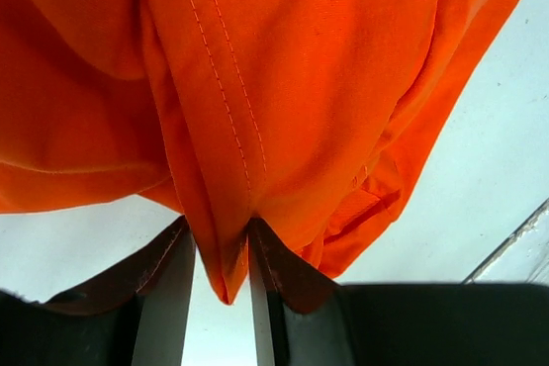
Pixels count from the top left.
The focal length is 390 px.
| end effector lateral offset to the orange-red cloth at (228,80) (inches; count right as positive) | 0.1 |
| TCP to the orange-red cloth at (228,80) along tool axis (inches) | 0.5 |
